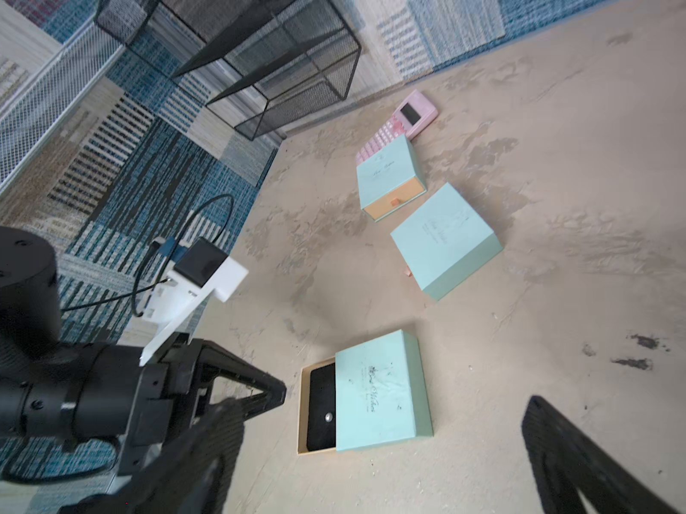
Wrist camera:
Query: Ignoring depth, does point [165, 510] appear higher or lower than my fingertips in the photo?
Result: lower
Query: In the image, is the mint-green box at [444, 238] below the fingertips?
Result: no
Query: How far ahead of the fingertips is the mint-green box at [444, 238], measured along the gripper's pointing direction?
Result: ~9.1 in
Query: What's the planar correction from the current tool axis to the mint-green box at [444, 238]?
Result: 2.7 in to the right, 1.5 in down
